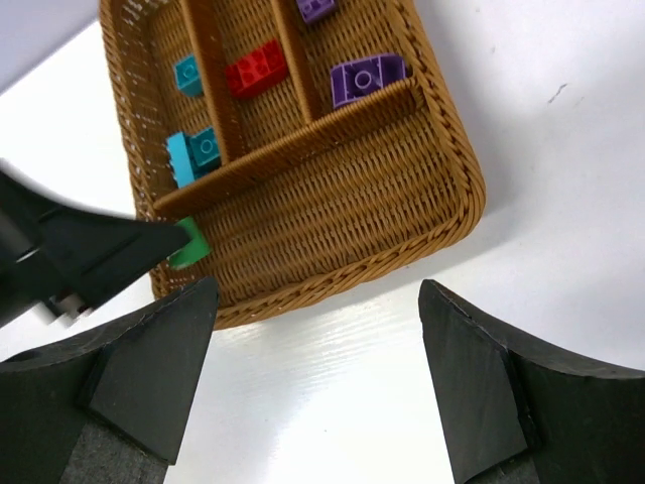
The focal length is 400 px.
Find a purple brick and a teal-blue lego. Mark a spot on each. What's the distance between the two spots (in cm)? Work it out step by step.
Purple brick: at (357, 78), depth ≈ 31.6 cm
Teal-blue lego: at (186, 75), depth ≈ 41.1 cm
Gap across the image ≈ 17.7 cm
Depth gap = 41.1 - 31.6 = 9.5 cm
Distance = √(gap across the image² + depth gap²) = √(17.7² + 9.5²) = 20.1 cm
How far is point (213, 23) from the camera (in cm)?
41.6
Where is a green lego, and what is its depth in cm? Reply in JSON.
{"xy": [198, 249], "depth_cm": 29.9}
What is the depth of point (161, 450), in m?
0.10
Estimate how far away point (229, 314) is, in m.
0.33
